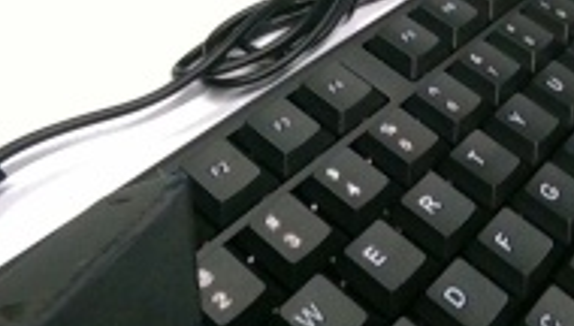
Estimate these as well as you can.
The spot at pixel column 545, row 31 is how far from the camera?
7.2 inches
The spot at pixel column 515, row 173 is how far from the camera?
6.0 inches
The spot at pixel column 436, row 122 is how far from the camera?
6.5 inches
The spot at pixel column 333, row 282 is how far from the camera?
5.5 inches
The spot at pixel column 95, row 61 is how far from the camera?
8.1 inches
The spot at pixel column 134, row 95 is how far from the camera?
7.8 inches
how far is the spot at pixel column 545, row 31 from the spot at pixel column 19, row 95 in real life
5.9 inches
